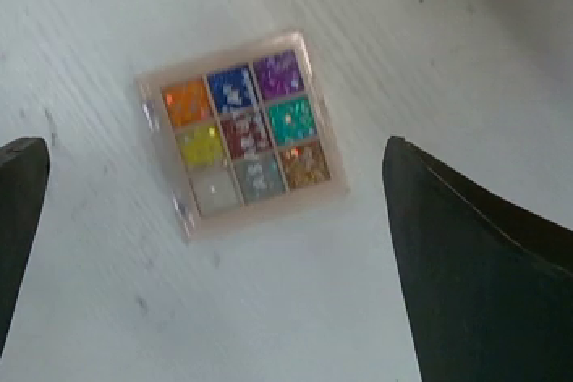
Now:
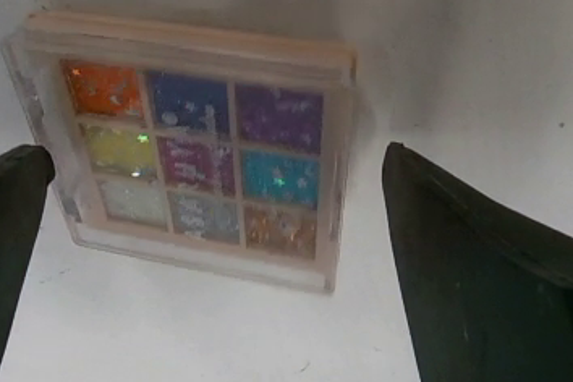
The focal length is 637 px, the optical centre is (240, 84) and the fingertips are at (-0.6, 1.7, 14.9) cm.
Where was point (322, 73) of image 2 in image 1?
[288, 36]
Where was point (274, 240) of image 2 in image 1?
[303, 178]
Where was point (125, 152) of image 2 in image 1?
[204, 149]
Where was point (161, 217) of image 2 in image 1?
[234, 197]
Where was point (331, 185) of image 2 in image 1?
[317, 107]
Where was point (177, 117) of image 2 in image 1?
[227, 102]
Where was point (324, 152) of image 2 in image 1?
[306, 87]
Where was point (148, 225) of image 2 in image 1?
[228, 209]
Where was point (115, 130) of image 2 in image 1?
[196, 131]
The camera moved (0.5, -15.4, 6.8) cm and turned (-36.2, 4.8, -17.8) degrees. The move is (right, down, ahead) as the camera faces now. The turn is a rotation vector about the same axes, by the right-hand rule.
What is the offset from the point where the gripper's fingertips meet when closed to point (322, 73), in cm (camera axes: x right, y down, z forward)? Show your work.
Match in image 1: (288, 36)
Lens distortion: small
With the camera's turn undone = (288, 36) rotated by (36.2, -4.8, 17.8) degrees = (332, -434)
Disparity in y = -434 - 73 = -507 px
Pixels from centre = -434 - 84 = -518 px
Depth = (focal length * move down - pixels from centre * move ahead) / disparity = (637 * (-15.4) - (-518) * 6.8) / (-507) = (-9809.8 - (-3522.4)) / (-507) = -6287.4 / (-507) = 12.4 cm
Right of the camera = (x - centre x) * depth / focal length = (322 - 240) * 12.4 / 637 = 1.6 cm
Down from the camera = (y - centre y) * depth / focal length = (73 - 84) * 12.4 / 637 = -0.2 cm
From the fingertips = (right, down, depth) - fingertips = (1.6, -0.2, 12.4) - (-0.6, 1.7, 14.9) = (2.2, -1.9, -2.5) cm
If I closed now, would that point be between the fingertips? no
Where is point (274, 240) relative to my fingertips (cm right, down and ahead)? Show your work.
Match in image 1: (303, 178)
Lens distortion: small
With the camera's turn undone = (303, 178) rotated by (36.2, -4.8, 17.8) degrees = (286, -236)
Disparity in y = -236 - 240 = -476 px
Pixels from centre = -236 - 84 = -320 px
Depth = (focal length * move down - pixels from centre * move ahead) / disparity = (637 * (-15.4) - (-320) * 6.8) / (-476) = (-9809.8 - (-2176)) / (-476) = -7633.8 / (-476) = 16.0 cm
Right of the camera = (x - centre x) * depth / focal length = (274 - 240) * 16.0 / 637 = 0.9 cm
Down from the camera = (y - centre y) * depth / focal length = (240 - 84) * 16.0 / 637 = 3.9 cm
From the fingertips = (right, down, depth) - fingertips = (0.9, 3.9, 16.0) - (-0.6, 1.7, 14.9) = (1.5, 2.2, 1.1) cm
If I closed now, would that point be between the fingertips? no
